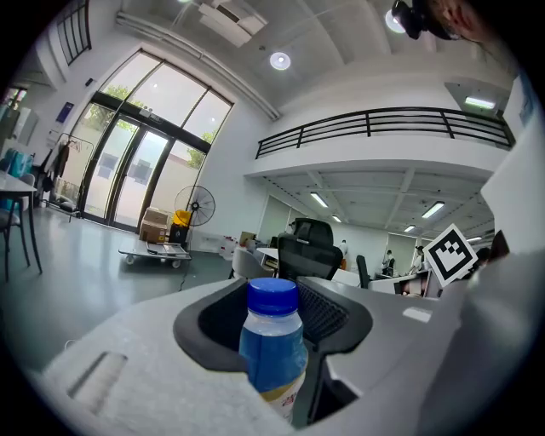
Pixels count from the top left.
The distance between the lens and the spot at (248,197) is 403.2 cm.
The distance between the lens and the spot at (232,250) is 307.3 cm.
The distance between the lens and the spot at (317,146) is 229.8 cm.
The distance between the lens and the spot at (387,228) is 469.7 cm.
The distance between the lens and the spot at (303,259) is 92.6 cm.
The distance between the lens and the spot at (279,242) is 106.5 cm.
